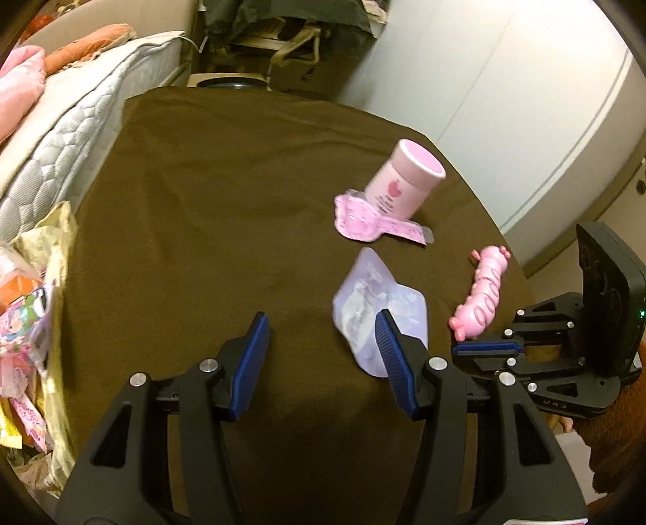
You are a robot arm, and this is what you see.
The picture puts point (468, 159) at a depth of 60.5cm.
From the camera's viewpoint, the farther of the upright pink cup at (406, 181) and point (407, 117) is point (407, 117).
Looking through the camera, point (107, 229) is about 11.9cm away.
